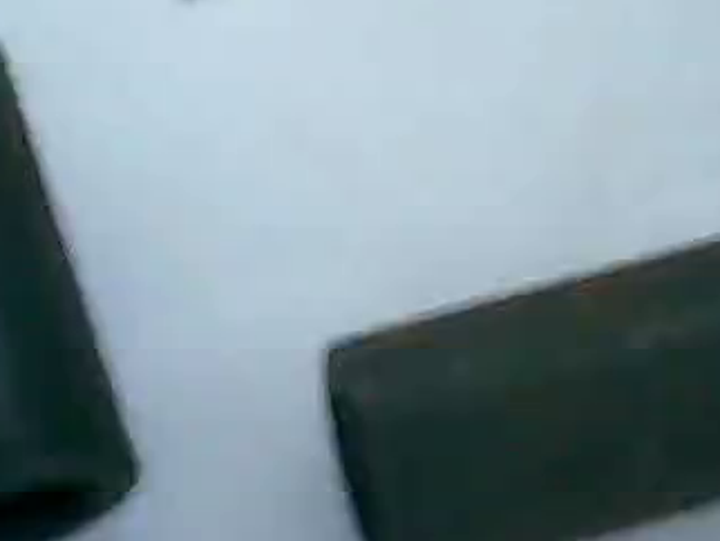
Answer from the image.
The camera sees point (394, 30) at a depth of 17.6 cm.
Looking through the camera, point (124, 72) is about 17.8 cm away.
The camera is separated from point (481, 61) by 17.7 cm.
